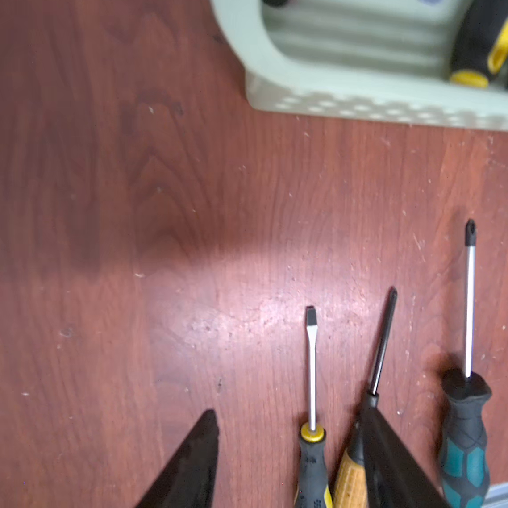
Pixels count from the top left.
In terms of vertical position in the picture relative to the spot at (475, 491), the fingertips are further up.
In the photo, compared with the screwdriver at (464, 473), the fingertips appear higher.
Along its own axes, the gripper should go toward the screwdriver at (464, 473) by 11.6 cm right and 13.4 cm down.
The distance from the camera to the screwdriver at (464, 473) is 20.4 cm.
